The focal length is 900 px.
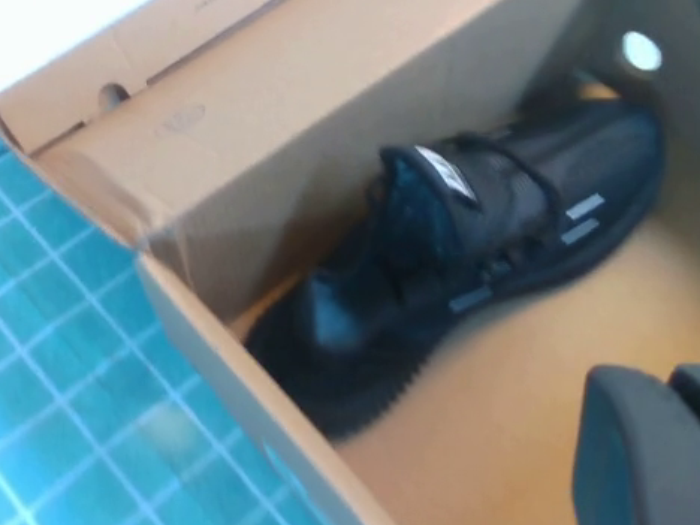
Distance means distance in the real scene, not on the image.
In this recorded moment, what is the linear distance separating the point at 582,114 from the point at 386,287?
159mm

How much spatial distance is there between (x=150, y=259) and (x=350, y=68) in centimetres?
14.2

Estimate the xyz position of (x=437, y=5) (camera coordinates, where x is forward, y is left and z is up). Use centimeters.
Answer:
(46.8, -4.5, 13.3)

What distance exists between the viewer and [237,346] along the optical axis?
0.357 m

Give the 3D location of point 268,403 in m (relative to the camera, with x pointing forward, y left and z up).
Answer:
(0.334, 0.030, -0.052)

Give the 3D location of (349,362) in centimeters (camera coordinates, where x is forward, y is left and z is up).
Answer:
(44.7, 0.0, -5.0)

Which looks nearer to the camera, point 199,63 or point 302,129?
point 302,129

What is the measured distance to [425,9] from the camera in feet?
1.536

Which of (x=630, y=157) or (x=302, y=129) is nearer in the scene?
(x=302, y=129)

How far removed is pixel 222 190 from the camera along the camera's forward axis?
1.329 feet

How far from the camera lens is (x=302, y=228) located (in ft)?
1.567

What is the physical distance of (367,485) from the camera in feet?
1.482

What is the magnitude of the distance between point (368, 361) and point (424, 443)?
0.168 feet

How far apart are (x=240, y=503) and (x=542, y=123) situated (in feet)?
0.854

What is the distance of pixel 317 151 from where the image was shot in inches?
17.12

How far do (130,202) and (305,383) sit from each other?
12.4 cm

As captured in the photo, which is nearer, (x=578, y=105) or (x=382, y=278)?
(x=382, y=278)

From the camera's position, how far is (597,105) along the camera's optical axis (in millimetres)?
516

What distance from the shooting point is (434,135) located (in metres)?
0.502

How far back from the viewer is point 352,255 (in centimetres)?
46.1

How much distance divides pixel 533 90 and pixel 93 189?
26.7cm
